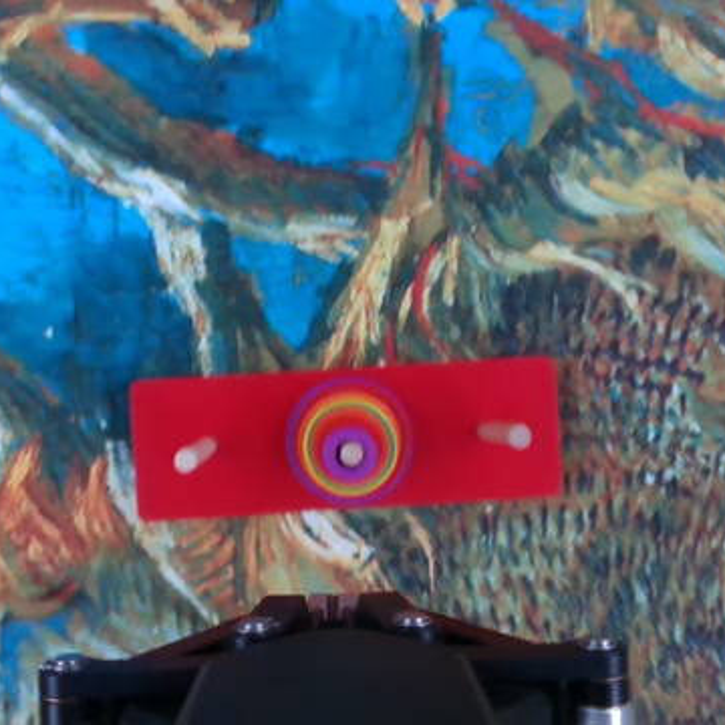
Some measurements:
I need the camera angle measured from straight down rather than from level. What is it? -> 3°
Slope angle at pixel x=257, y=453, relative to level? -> 4°
